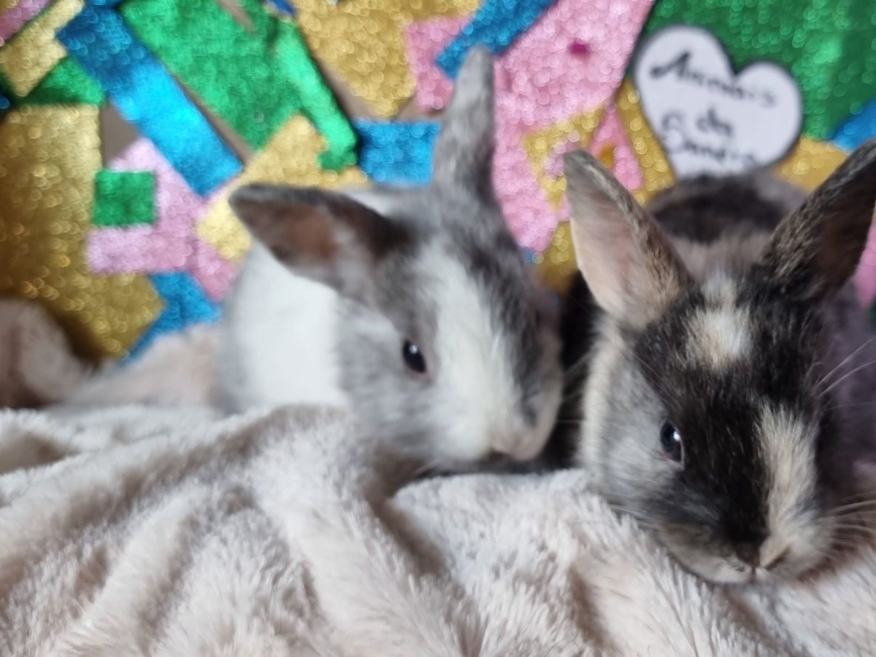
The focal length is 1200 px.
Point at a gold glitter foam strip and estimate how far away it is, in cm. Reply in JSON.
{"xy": [50, 228], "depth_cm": 40.5}
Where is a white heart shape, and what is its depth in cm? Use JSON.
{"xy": [714, 104], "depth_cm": 41.6}
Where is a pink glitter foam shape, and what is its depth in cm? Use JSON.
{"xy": [162, 232], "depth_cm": 41.2}
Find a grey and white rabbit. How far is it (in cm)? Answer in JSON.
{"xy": [731, 360], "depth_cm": 25.9}
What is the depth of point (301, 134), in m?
0.409
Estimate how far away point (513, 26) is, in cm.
40.9
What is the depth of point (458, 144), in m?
0.343
